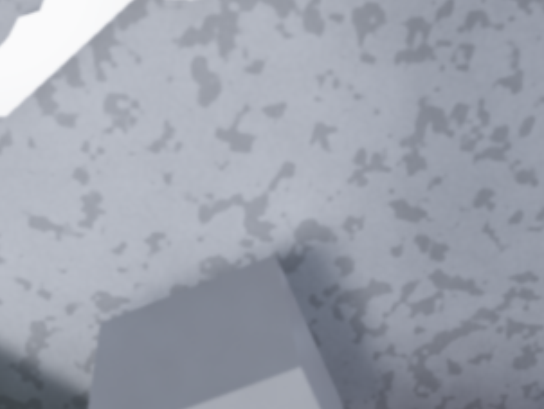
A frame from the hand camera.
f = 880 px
Could you estimate how far the point at <29, 44> is from the camera?
(1) 26 millimeters
(2) 116 millimeters
(3) 13 millimeters
(4) 55 millimeters
(2) 116 millimeters
distance camera the point at <251, 244>
(1) 134 millimeters
(2) 534 millimeters
(3) 268 millimeters
(4) 1065 millimeters
(1) 134 millimeters
Report the depth value at the point at <469, 4>.
(1) 519 millimeters
(2) 123 millimeters
(3) 252 millimeters
(2) 123 millimeters
Could you check if the point at <285, 155> is closer to the camera than 90 millimeters?
(1) Yes
(2) No
(2) No
Need depth of the point at <474, 13> from the camera.
(1) 295 millimeters
(2) 123 millimeters
(3) 191 millimeters
(2) 123 millimeters
how far is it the point at <29, 44> to the point at <469, 4>
(1) 60 millimeters
(2) 183 millimeters
(3) 105 millimeters
(1) 60 millimeters
distance camera the point at <206, 251>
(1) 134 millimeters
(2) 212 millimeters
(1) 134 millimeters
